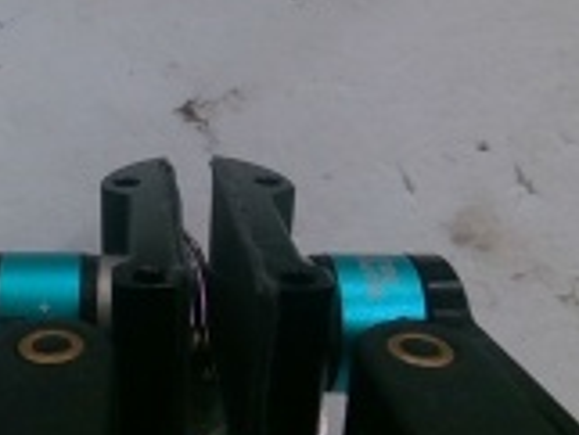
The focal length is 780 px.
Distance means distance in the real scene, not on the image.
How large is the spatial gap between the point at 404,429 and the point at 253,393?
0.021 m

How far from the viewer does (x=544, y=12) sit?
6.71 inches

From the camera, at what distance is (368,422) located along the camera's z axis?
0.073 meters

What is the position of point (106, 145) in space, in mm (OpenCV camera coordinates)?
(-32, -12, 132)

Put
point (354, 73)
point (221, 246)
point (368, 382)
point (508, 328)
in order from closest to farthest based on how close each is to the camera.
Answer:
point (368, 382), point (221, 246), point (508, 328), point (354, 73)

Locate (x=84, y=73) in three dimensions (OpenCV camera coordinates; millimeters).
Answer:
(-37, -26, 139)

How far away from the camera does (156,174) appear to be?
0.320 feet

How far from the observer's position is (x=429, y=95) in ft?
0.500

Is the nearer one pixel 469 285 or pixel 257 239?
pixel 257 239

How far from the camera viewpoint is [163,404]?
0.261 ft

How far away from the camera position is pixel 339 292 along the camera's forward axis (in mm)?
86

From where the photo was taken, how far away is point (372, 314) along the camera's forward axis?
0.086 metres

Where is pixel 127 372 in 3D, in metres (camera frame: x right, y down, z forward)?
(-0.016, 0.016, 0.078)

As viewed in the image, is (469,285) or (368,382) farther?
(469,285)

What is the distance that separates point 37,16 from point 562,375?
10.9cm

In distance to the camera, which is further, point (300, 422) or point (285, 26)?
point (285, 26)

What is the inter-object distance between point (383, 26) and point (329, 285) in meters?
0.092

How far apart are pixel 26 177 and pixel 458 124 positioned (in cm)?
7.8

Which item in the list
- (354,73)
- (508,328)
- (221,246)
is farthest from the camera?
(354,73)

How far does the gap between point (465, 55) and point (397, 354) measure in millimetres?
99

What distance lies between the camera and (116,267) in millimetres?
81

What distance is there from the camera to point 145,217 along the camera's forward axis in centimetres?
8.8

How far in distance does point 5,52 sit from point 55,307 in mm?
75
